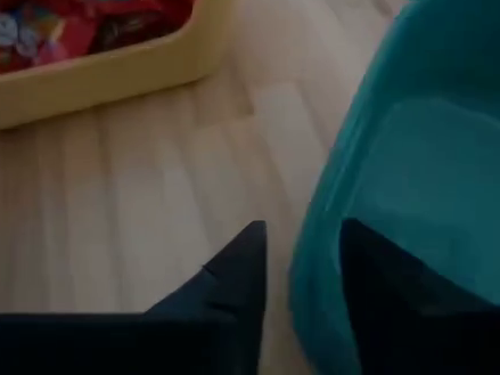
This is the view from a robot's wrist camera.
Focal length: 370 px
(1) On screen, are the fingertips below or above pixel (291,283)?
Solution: The fingertips appear above pixel (291,283) in the image.
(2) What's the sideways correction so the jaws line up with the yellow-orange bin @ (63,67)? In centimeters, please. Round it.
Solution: For the yellow-orange bin @ (63,67): 8 cm to the left.
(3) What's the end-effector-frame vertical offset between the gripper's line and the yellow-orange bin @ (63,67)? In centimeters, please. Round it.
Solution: About 4 cm up.
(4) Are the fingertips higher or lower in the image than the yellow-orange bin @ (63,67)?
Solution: In the image, the fingertips appear lower than the yellow-orange bin @ (63,67).
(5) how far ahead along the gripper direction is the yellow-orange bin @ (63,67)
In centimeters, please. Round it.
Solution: Roughly 3 cm ahead of the tips.
